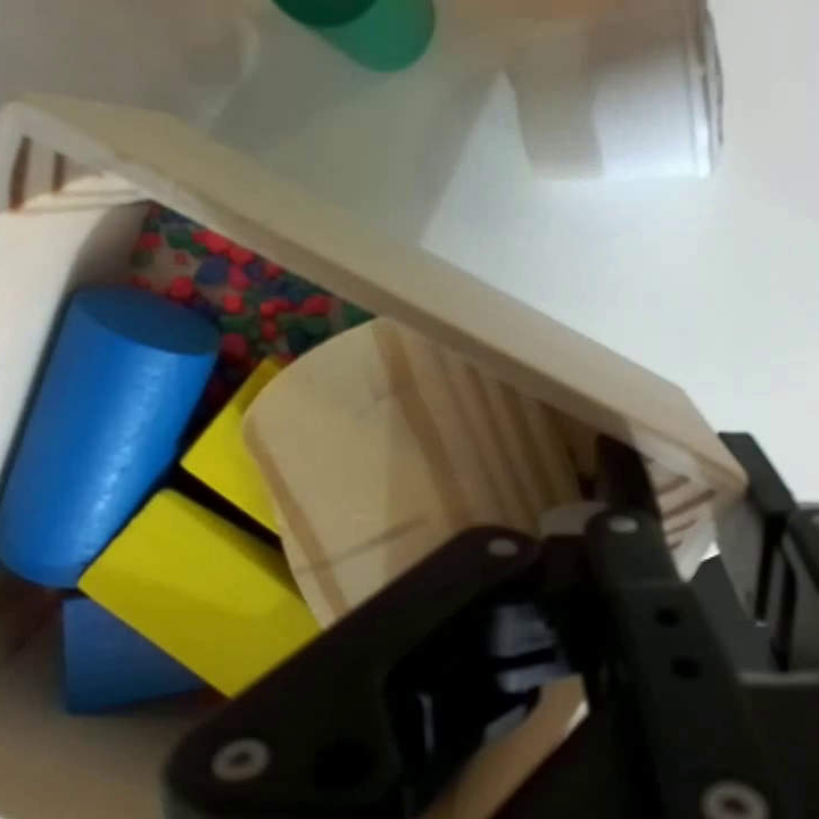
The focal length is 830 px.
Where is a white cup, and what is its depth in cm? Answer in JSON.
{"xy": [613, 72], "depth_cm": 19.0}
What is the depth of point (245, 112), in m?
0.232
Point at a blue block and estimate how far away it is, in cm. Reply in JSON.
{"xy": [123, 672], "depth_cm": 20.1}
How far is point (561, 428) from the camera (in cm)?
18.8
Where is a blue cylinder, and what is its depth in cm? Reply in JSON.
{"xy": [133, 356], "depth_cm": 17.0}
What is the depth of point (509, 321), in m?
0.164
